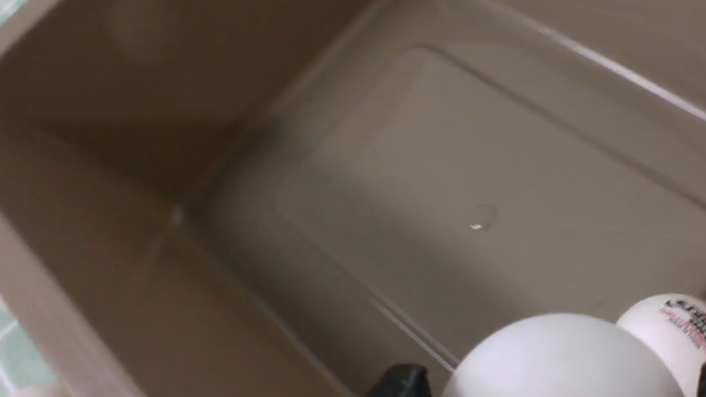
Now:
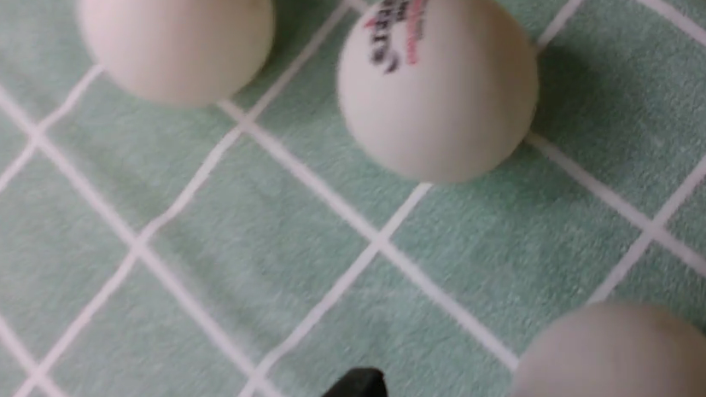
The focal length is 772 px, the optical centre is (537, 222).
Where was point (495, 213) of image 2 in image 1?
out of view
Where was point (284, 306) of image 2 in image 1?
out of view
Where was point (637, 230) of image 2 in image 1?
out of view
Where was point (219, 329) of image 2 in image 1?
out of view
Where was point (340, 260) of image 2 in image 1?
out of view
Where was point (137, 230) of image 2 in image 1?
out of view
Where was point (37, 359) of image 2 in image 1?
out of view
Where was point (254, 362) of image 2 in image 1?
out of view
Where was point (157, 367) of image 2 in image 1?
out of view
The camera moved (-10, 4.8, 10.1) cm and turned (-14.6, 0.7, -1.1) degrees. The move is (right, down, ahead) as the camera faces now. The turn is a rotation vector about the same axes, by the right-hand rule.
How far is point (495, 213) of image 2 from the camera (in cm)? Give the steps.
Match in image 1: out of view, so can't triangulate
Depth ≈ 17.5 cm
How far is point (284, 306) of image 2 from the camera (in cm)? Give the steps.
Match in image 1: out of view, so can't triangulate
Depth ≈ 18.1 cm
